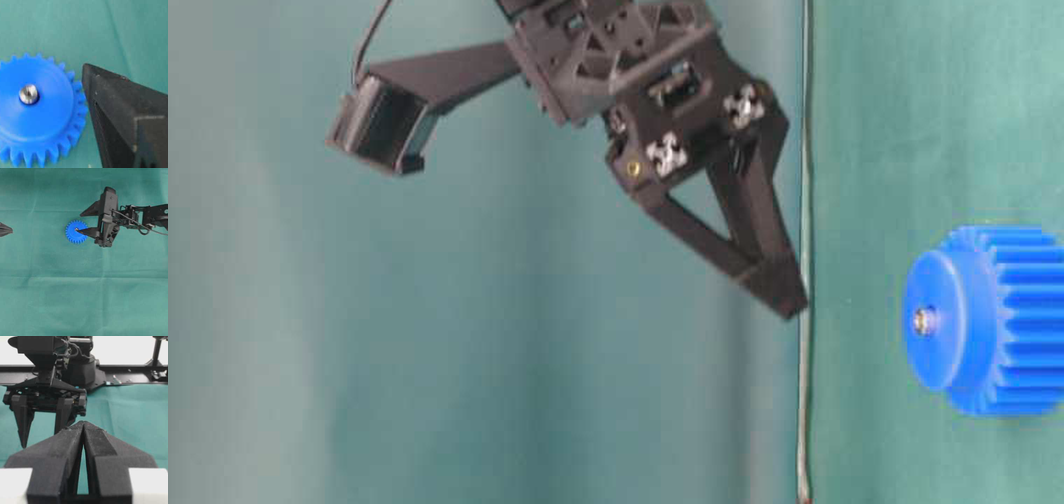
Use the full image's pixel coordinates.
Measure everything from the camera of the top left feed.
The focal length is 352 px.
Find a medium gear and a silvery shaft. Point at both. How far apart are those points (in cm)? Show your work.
Medium gear: at (31, 110), depth ≈ 22.6 cm
Silvery shaft: at (28, 94), depth ≈ 22.8 cm
Gap across the image ≈ 1.0 cm
Depth gap = 22.8 − 22.6 = 0.2 cm
Straight-line distance = √(gap across the image² + depth gap²) = √(1.0² + 0.2²) = 1.0 cm
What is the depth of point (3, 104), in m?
0.23
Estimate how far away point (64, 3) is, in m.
0.32
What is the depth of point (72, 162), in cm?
25.4
